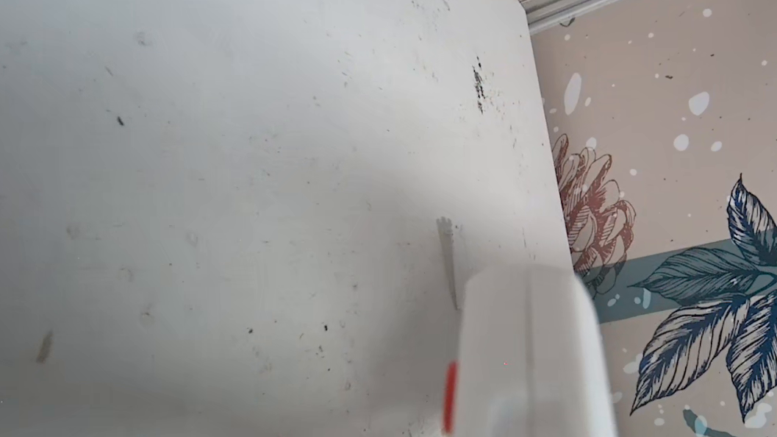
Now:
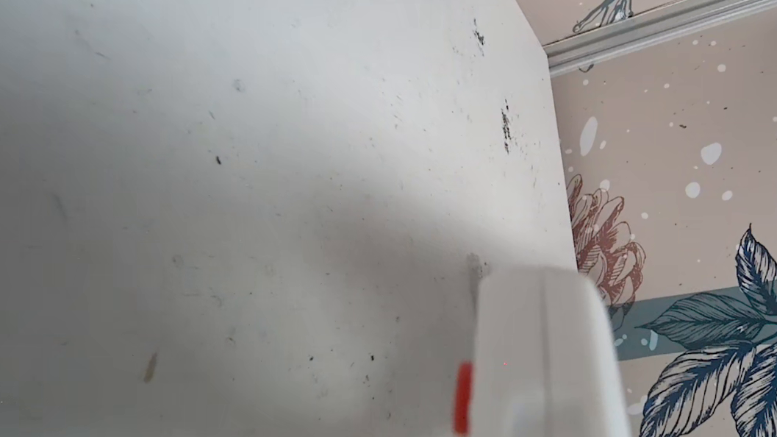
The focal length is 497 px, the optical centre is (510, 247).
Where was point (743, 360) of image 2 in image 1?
[737, 312]
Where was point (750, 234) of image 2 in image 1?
[740, 184]
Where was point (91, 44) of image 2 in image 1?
out of view
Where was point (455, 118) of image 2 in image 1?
[418, 76]
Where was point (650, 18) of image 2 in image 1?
out of view
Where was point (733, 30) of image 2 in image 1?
out of view
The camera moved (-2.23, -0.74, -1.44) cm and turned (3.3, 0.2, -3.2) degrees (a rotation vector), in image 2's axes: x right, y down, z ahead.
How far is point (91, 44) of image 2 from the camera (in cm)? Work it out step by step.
Match in image 1: out of view, so can't triangulate
Estimated depth: about 14.8 cm
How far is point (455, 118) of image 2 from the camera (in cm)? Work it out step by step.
Match in image 1: (418, 76)
Lens distortion: small, but non-square pixels can throw off triangulation
Estimated depth: about 41.4 cm
